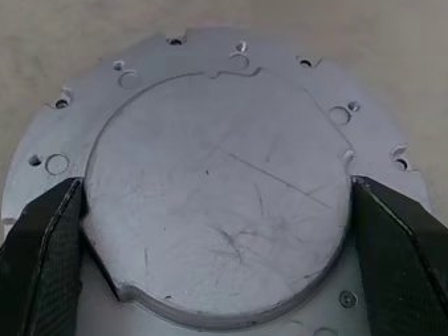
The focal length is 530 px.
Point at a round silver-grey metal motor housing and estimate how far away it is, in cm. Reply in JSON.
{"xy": [216, 142], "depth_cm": 10.6}
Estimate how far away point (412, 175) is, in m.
0.11
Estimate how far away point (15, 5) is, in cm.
17.8
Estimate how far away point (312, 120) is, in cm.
10.9
